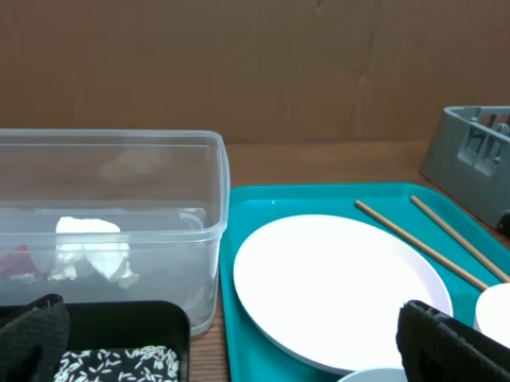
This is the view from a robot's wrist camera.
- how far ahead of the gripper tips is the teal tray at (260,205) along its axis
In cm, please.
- Estimated 31.7 centimeters.
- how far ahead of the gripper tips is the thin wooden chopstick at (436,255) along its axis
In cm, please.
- Estimated 22.3 centimeters.
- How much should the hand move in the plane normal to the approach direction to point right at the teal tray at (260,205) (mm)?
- The sideways and vertical offset from the gripper's axis to the teal tray at (260,205) is 33 millimeters right and 136 millimeters down.
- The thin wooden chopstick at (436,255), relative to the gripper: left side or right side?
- My answer: right.
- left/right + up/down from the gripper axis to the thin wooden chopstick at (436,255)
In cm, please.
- The gripper should go 21.1 centimeters right and 14.5 centimeters down.
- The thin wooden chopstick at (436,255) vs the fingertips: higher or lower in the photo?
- The thin wooden chopstick at (436,255) is higher in the photo.
